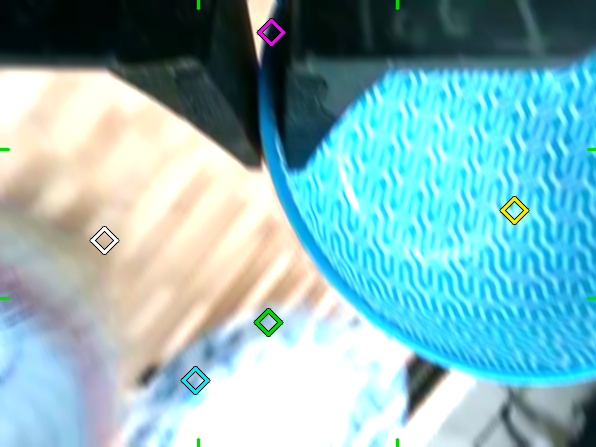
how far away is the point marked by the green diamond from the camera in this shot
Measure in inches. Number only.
10
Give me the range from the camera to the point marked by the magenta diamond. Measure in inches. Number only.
3
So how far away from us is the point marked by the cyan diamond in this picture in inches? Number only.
9
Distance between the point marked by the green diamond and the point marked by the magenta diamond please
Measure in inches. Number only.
7
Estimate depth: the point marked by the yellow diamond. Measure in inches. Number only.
5
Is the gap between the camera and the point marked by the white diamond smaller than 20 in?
yep
